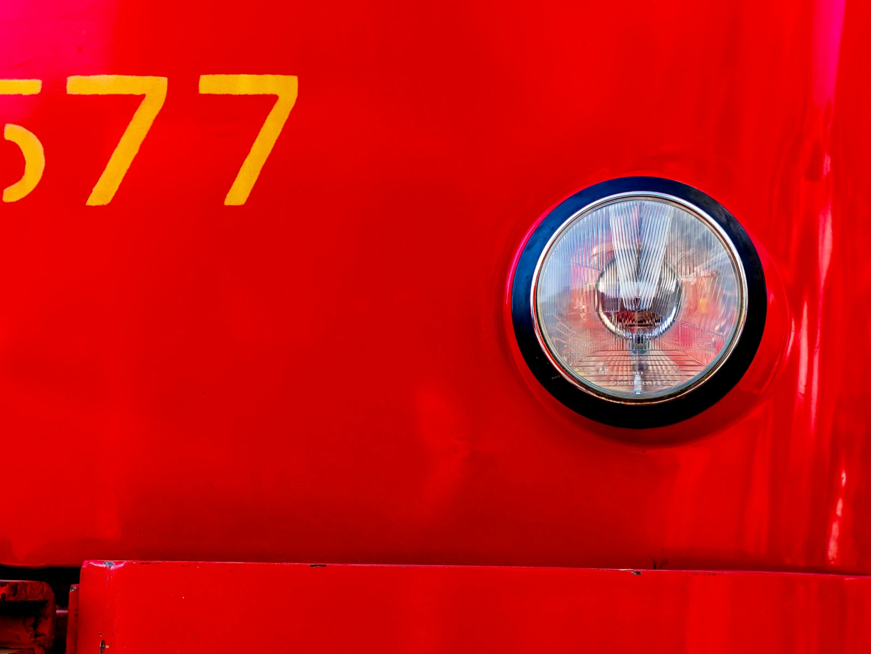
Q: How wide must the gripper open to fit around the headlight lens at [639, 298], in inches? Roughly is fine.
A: 7 inches
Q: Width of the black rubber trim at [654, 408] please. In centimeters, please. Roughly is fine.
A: 21 centimeters
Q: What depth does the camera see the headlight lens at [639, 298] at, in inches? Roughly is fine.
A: 46 inches
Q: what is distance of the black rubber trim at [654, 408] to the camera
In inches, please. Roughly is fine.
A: 47 inches
